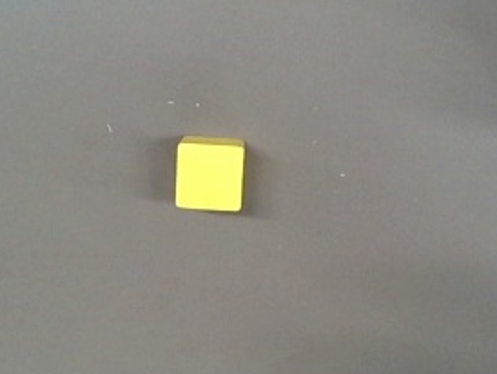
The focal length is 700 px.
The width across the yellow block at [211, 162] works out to 4.9 centimeters.
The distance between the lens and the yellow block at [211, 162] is 52.9 centimeters.
